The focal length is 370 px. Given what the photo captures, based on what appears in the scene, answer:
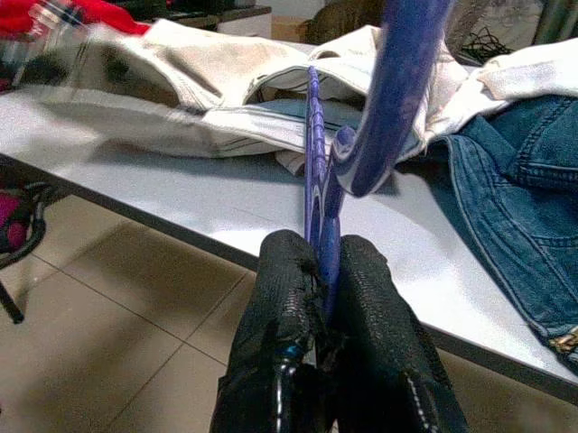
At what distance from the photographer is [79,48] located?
0.31 metres

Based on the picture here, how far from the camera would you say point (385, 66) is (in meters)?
0.05

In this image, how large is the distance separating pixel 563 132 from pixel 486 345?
159 mm

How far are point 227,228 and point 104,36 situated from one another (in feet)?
0.66

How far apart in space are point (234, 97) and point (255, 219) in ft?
0.55

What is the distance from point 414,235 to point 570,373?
4.59 inches

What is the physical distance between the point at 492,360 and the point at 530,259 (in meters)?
0.08

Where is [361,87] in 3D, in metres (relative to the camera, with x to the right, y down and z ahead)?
(0.052, -0.087, 0.257)

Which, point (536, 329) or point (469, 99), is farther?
point (469, 99)

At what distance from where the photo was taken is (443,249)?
0.26 meters

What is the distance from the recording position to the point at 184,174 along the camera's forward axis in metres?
0.33

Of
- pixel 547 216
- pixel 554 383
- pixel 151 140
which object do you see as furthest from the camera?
pixel 151 140

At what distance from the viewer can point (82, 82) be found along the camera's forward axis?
32.3 cm

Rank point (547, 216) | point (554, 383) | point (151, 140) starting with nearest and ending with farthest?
point (554, 383) → point (547, 216) → point (151, 140)

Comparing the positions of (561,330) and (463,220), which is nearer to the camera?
(561,330)

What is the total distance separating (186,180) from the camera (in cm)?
31.9

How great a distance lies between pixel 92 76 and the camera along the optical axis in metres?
0.32

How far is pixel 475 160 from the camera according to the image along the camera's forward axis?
286 millimetres

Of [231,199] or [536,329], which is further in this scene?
[231,199]

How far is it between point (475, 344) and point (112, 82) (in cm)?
34.5

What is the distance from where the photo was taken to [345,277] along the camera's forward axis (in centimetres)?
7.5

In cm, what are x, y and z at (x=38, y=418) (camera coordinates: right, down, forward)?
(-54.9, 45.5, 80.7)

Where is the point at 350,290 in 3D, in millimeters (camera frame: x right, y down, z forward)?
(12, 15, 71)
